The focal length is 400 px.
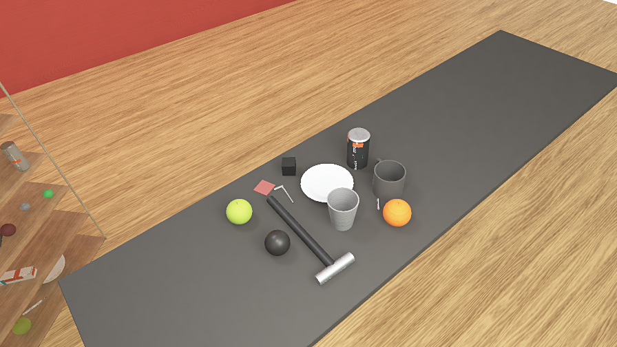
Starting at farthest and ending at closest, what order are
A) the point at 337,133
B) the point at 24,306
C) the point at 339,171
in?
the point at 24,306, the point at 337,133, the point at 339,171

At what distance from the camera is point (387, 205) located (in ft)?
3.512

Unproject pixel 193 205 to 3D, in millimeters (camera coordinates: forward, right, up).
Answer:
(1174, -335, -94)

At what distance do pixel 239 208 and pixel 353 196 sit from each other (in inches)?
12.03

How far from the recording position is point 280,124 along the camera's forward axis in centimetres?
293.3

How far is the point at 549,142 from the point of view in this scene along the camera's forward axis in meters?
1.323

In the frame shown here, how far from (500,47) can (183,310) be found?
1.619m

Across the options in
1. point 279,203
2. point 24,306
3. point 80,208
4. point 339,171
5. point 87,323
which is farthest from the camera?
point 80,208

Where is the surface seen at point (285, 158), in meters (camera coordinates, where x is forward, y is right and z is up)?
(1.240, -0.071, 0.048)

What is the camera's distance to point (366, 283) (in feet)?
3.210

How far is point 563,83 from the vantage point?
152.7 centimetres

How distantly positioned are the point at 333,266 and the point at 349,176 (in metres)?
0.317

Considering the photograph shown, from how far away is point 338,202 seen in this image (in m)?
1.097

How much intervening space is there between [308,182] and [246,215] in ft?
0.742

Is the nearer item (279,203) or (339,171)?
(279,203)

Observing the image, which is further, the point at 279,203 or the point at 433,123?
the point at 433,123

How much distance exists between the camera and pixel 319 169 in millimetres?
1236

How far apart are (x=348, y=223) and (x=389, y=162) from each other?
22.9 centimetres

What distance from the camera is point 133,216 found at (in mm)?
2379

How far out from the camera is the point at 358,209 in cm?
113.9

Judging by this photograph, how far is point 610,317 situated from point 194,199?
7.323 feet

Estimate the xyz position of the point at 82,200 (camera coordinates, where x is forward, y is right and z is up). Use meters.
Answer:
(2.483, -1.395, -0.168)

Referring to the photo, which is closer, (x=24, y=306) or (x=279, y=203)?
(x=279, y=203)
